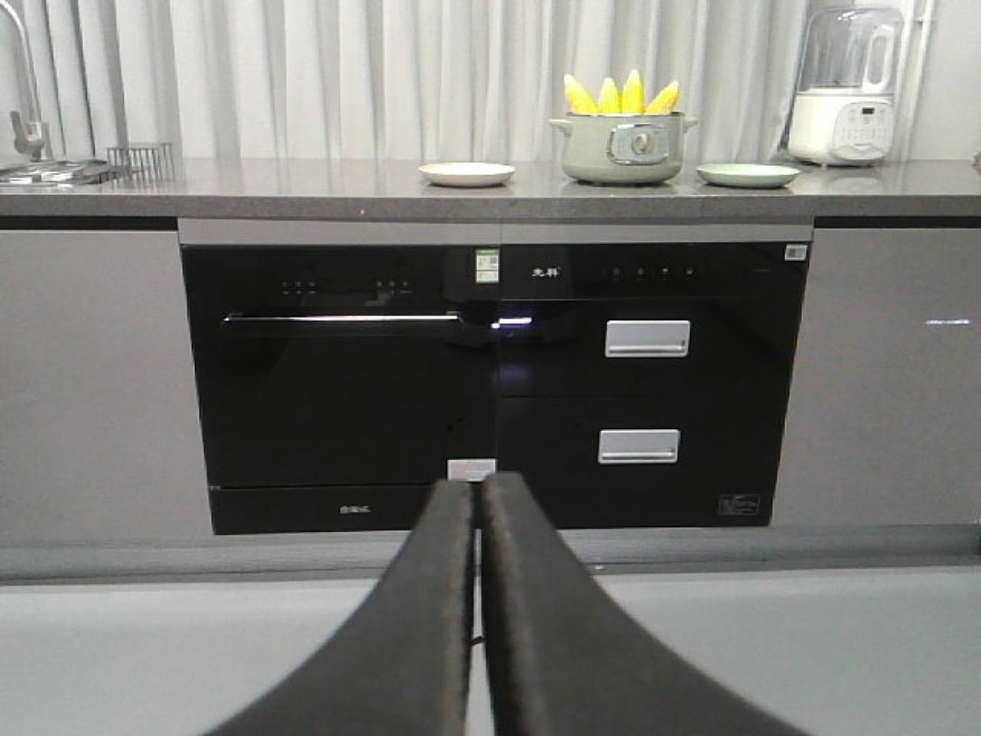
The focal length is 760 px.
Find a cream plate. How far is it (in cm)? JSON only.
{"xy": [466, 175], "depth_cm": 145.6}
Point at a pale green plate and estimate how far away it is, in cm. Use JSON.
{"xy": [747, 175], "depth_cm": 145.8}
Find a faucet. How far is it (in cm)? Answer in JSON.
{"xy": [28, 144], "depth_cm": 178.9}
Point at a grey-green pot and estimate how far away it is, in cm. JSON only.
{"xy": [623, 151], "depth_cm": 145.1}
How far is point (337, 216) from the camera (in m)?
1.39
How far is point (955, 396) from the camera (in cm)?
156.2
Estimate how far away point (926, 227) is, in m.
1.44
